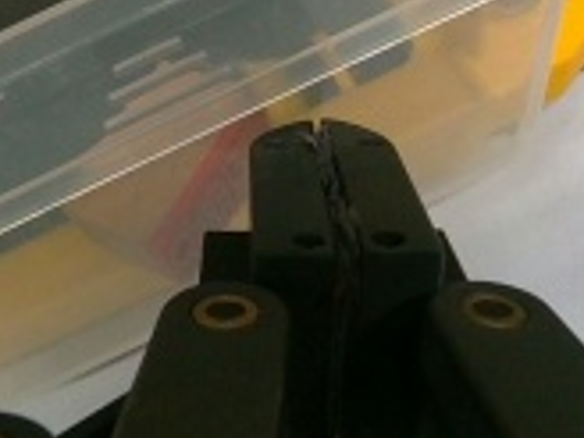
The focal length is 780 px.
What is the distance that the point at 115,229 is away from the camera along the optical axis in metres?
0.116

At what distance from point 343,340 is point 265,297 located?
0.010 meters

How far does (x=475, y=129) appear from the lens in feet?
0.495

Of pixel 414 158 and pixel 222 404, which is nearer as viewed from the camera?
pixel 222 404

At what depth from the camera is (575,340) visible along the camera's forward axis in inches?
2.79

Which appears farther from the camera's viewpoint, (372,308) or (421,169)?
(421,169)

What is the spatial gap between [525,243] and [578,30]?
44 millimetres

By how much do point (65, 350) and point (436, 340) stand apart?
0.093m

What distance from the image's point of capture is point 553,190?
0.165 m

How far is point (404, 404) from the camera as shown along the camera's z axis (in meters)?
0.082

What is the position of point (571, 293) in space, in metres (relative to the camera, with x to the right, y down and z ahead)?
(0.054, 0.014, 0.156)

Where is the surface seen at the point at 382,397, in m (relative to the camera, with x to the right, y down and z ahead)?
(0.009, 0.018, 0.082)

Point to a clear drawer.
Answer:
[90,76]

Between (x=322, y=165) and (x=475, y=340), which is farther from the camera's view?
(x=322, y=165)

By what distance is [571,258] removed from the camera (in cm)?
15.9

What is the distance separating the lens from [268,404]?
6.2cm

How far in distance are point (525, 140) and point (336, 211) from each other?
0.097m

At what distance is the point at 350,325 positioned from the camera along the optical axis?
0.259 feet
